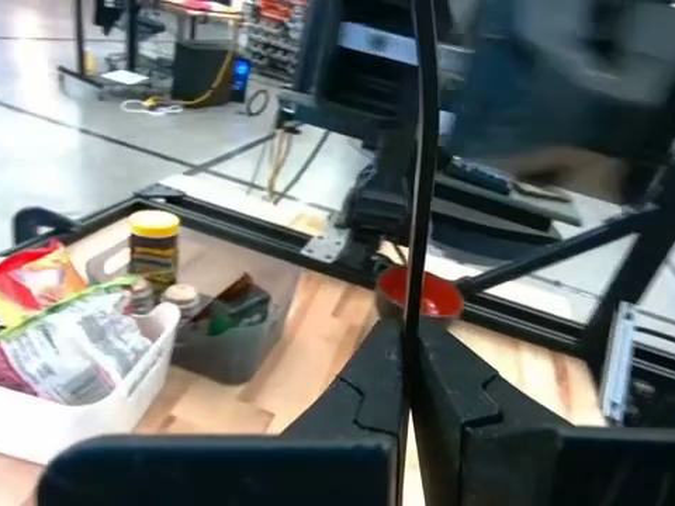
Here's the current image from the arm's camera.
The spot at pixel (311, 398) sits 48 centimetres from the camera.
The nearer to the camera, of the spot at pixel (335, 279) and the spot at pixel (402, 364), is the spot at pixel (402, 364).
Comparing the spot at pixel (318, 250) and the spot at pixel (158, 70), the more distant object is the spot at pixel (158, 70).
Of the spot at pixel (263, 42) and the spot at pixel (23, 186), the lower depth value goes to the spot at pixel (23, 186).
The direct distance between the spot at pixel (335, 279) and the spot at pixel (318, 250) works out to 5 centimetres.
The 3D distance between the spot at pixel (311, 398) and the spot at pixel (263, 42) comes to 578 centimetres.
